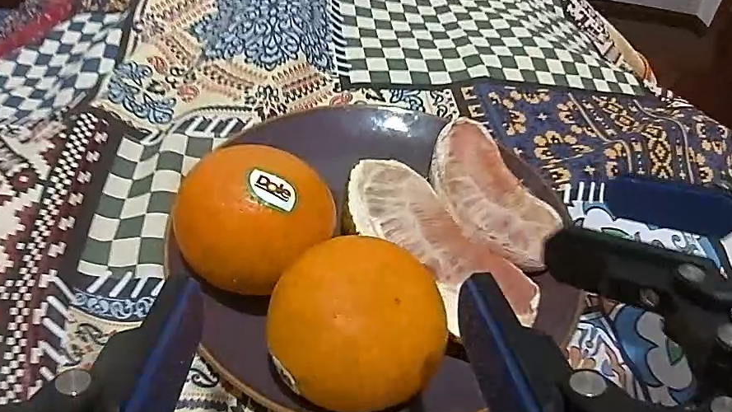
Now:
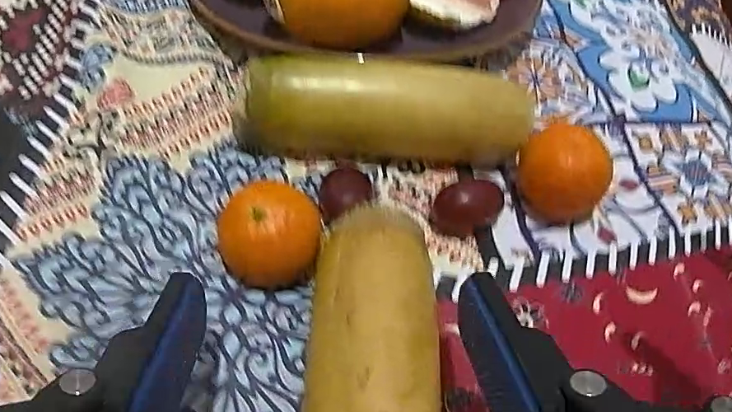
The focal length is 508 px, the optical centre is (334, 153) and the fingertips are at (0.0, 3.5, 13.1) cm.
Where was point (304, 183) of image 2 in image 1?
out of view
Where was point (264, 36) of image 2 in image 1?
[276, 399]
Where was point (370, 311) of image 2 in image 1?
out of view
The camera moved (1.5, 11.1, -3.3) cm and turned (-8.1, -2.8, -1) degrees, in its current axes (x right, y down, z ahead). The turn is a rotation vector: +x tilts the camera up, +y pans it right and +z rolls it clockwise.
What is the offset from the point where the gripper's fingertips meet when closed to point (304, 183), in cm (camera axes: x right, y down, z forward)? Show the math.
Same point in image 1: out of view, so can't triangulate
Depth ≈ 18.8 cm
Right of the camera = (x - centre x) × depth / focal length = (304 - 334) × 18.8 / 508 = -1.1 cm
Down from the camera = (y - centre y) × depth / focal length = (183 - 153) × 18.8 / 508 = 1.1 cm
From the fingertips = (right, down, depth) - fingertips = (-1.1, 1.1, 18.8) - (0.0, 3.5, 13.1) = (-1.1, -2.4, 5.7) cm
If I closed now, would that point be between the fingertips? no
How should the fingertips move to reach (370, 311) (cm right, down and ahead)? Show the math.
Same point in image 1: out of view, so can't triangulate
Depth ≈ 11.8 cm
Right of the camera = (x - centre x) × depth / focal length = (370 - 334) × 11.8 / 508 = 0.8 cm
Down from the camera = (y - centre y) × depth / focal length = (311 - 153) × 11.8 / 508 = 3.7 cm
From the fingertips = (right, down, depth) - fingertips = (0.8, 3.7, 11.8) - (0.0, 3.5, 13.1) = (0.8, 0.2, -1.3) cm
If I closed now, would that point be between the fingertips? yes
